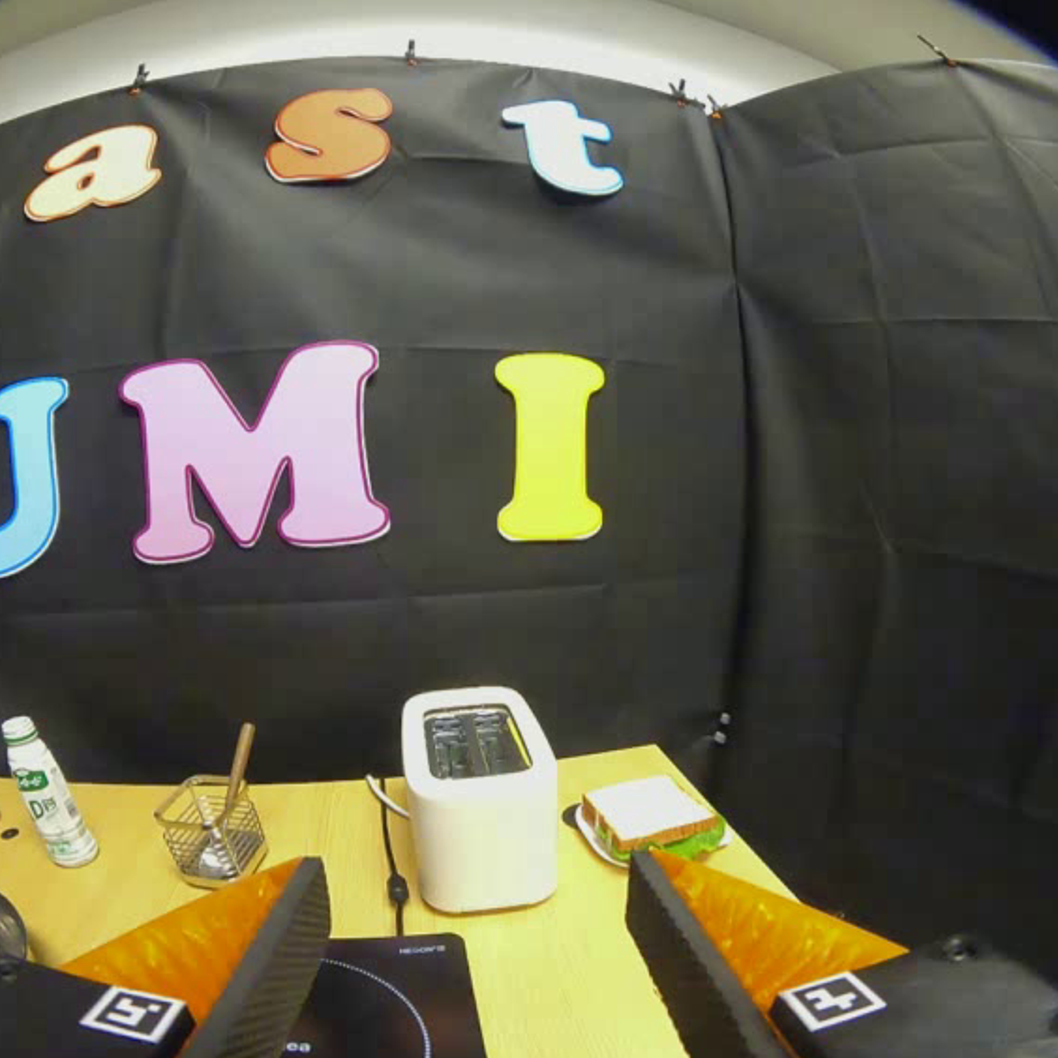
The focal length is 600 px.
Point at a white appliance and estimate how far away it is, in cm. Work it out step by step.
Position in the image: (479, 764)
Opposite edges: (409, 806), (557, 790)
Size in pixels = √((557 - 409)² + (806 - 790)²) = 149 px
Actual size ≈ 11.6 cm
Distance = focal length · actual size / size in pixels = 600 · 11.6 / 149 = 46.7 cm
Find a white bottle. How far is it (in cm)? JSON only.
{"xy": [38, 773], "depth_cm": 49.1}
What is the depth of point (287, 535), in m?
0.82
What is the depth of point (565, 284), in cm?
82.3
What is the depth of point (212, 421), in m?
0.76
